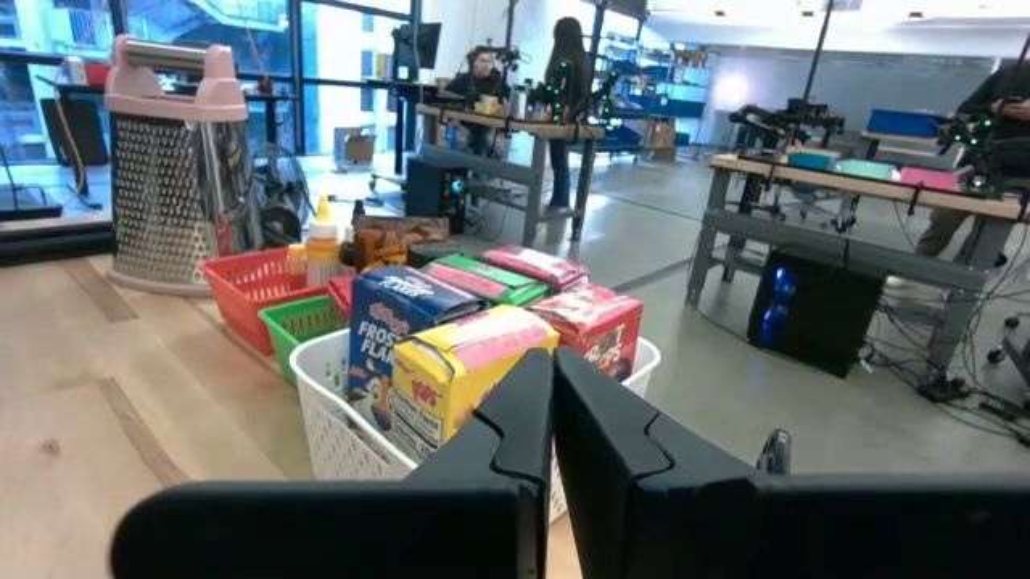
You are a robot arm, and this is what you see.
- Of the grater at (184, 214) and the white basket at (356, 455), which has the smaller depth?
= white basket
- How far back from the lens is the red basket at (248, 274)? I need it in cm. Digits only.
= 49.2
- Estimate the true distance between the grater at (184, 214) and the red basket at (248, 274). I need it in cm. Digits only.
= 11.2
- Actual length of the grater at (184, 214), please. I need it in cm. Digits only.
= 25.0
